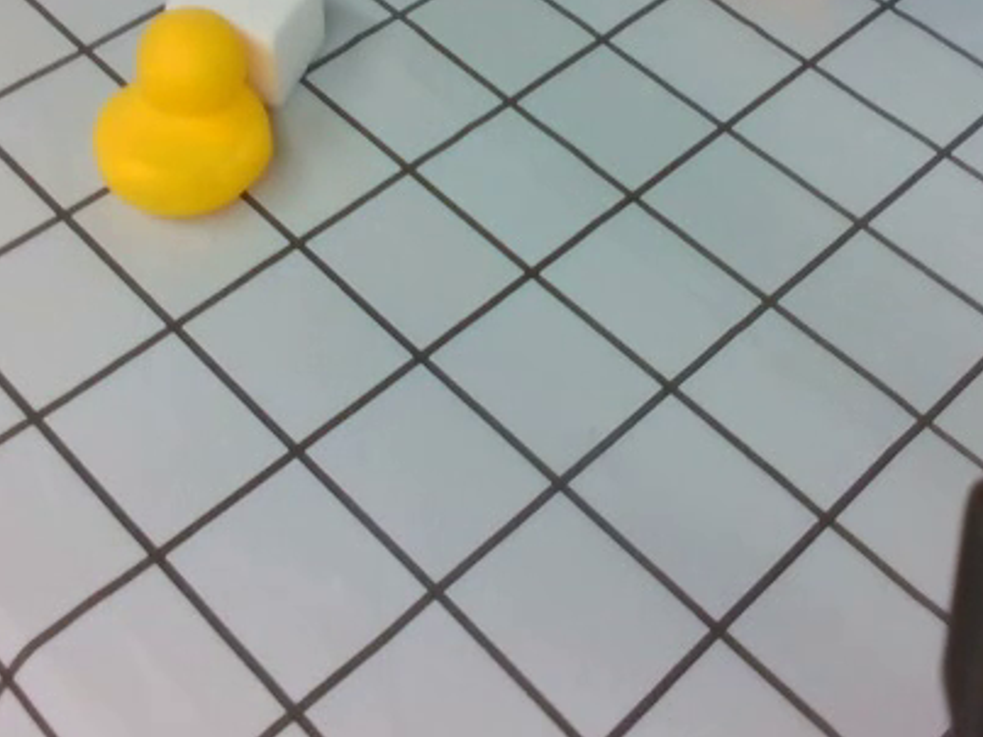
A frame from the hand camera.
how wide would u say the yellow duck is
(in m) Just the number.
0.040
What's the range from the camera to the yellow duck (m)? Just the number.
0.385
